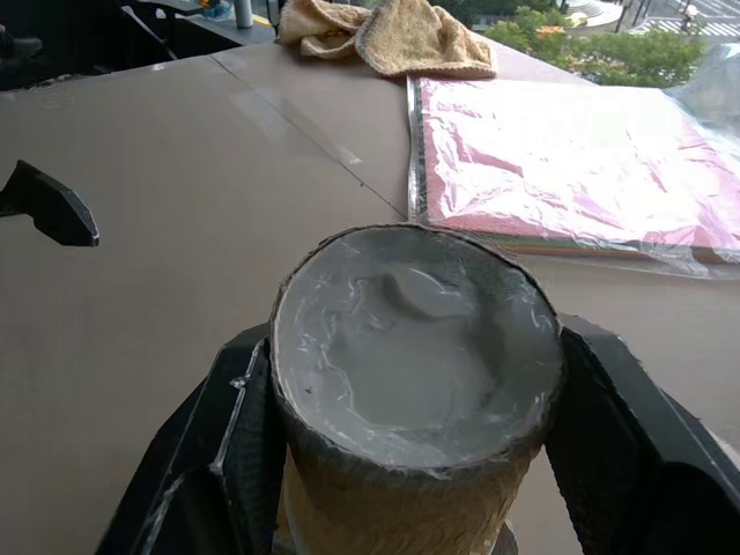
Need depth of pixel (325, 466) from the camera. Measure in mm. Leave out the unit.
73
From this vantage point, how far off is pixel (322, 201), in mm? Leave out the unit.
392
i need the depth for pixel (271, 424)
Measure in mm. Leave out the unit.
77
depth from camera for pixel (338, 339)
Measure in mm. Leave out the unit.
84
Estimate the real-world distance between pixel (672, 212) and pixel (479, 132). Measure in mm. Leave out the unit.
180
